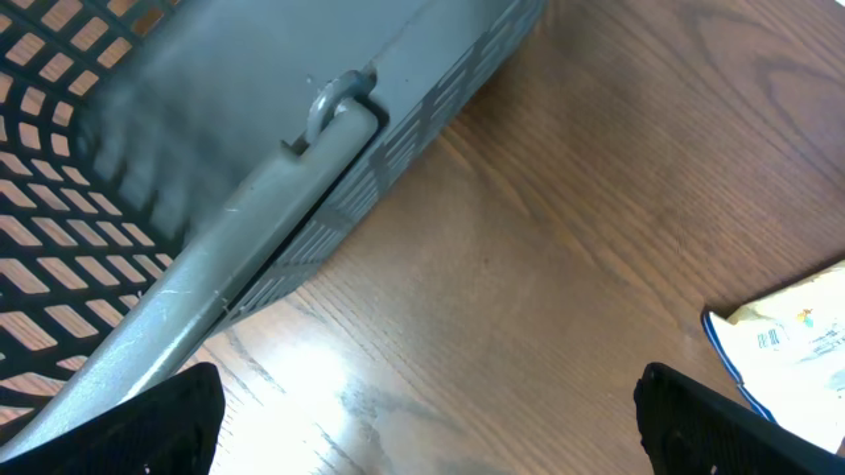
Only counting the approach direction, the barcode at <767, 338> is forward of the fingertip plane by 7.9 inches.
The barcode at <767, 338> is positioned to the gripper's right.
